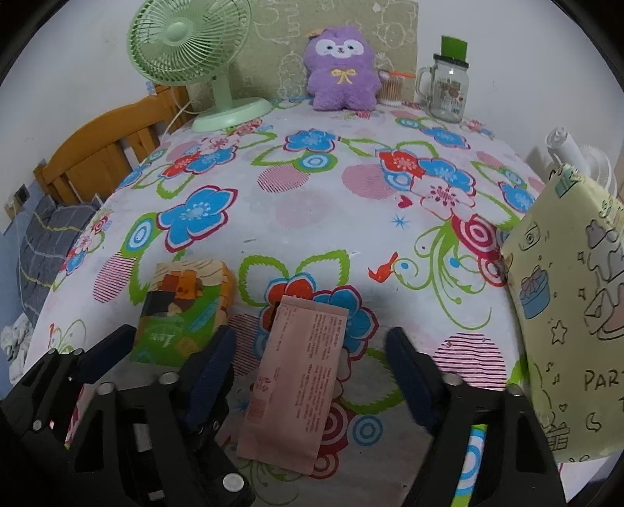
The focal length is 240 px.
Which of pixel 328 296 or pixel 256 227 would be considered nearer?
pixel 328 296

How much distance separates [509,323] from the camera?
11.9 cm

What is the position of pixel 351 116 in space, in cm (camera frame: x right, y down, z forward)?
(7.1, -25.9, 35.0)

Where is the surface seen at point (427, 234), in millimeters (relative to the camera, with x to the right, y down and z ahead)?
(92, -25, 171)

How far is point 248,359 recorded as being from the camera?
0.412ft

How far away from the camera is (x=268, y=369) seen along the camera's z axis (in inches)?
4.43

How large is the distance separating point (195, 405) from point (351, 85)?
0.47 metres

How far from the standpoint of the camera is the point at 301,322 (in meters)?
0.13

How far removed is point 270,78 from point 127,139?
46.9 centimetres

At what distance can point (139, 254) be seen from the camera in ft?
0.61

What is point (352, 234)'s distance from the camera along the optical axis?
0.18 meters

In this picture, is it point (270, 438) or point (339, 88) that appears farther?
point (339, 88)

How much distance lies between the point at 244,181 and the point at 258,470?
0.811 ft

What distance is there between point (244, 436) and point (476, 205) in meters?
0.27

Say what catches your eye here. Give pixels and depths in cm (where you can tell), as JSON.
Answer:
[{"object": "cotton swab holder", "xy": [392, 88], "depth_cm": 37.0}, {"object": "yellow party gift bag", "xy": [569, 304]}, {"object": "flat pink packet", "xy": [300, 382], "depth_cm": 10.8}]

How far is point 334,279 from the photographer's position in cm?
15.3

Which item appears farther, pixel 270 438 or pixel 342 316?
pixel 342 316

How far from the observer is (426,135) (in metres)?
0.30
